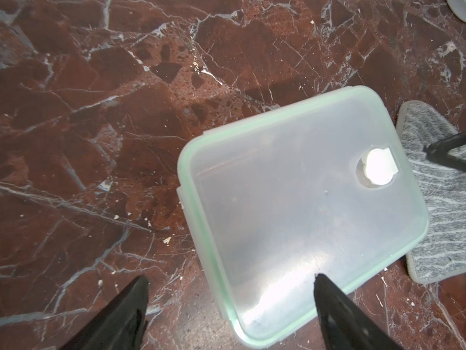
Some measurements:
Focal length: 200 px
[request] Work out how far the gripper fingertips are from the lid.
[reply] 80 mm
